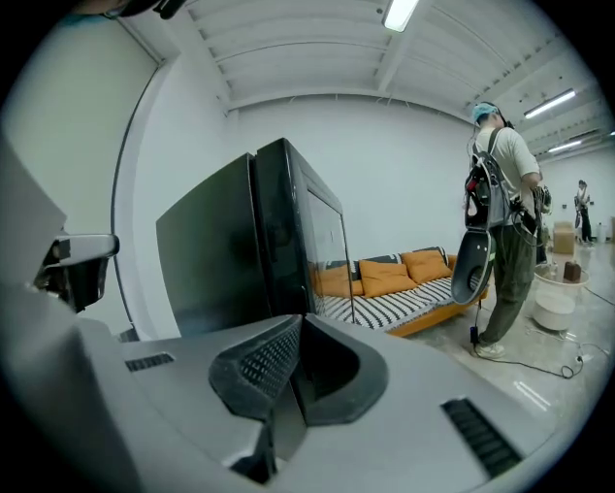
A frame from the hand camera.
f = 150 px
Prompt: The point at [380, 242]: how much farther than the point at [273, 246]? Give it in m. A rough figure will do. Reply in plain English.
Response: 1.4 m behind.

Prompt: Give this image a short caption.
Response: Gripper view of a white-walled room

Prompt: Guess how far the point at [174, 199] is from the lens. Give it in m. A rough figure will do. Reply in plain English.
Response: It's about 0.7 m away.

Prompt: Distance of the point at [424, 329] from the lens? Give it in m. A rough figure will do. Reply in plain English.
Response: The camera is 1.0 m from the point at [424, 329].

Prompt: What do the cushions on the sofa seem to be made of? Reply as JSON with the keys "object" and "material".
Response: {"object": "sofa cushions", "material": "fabric"}

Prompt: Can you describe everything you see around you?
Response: My gripper is in the foreground, with a large black, boxy object with a glossy front just beyond it. Behind that is a sofa with a striped cover and orange cushions against a white wall. On the right, a person wearing a blue cap and a backpack-like rig with cables stands by a small round table, and another person is farther back.

